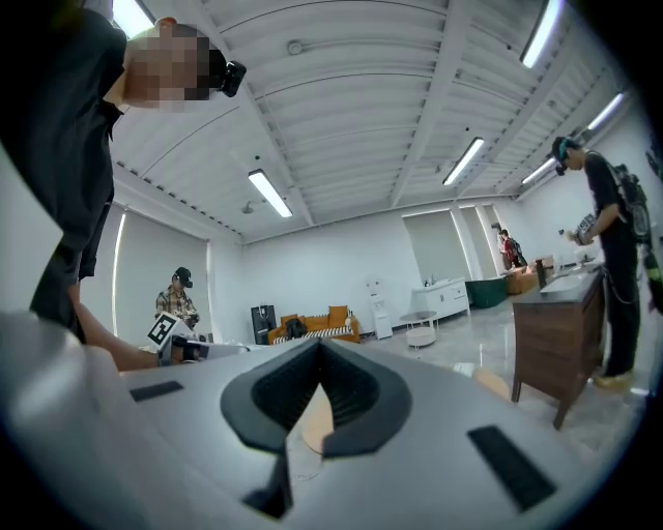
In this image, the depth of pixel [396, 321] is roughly 3.22 meters.
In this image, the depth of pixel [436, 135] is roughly 1.68 meters.
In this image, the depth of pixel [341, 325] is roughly 3.15 meters.
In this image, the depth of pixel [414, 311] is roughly 3.18 meters.
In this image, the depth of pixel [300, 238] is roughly 3.95 meters.
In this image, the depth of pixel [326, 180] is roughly 2.56 meters.
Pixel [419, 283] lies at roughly 3.29 meters from the camera.
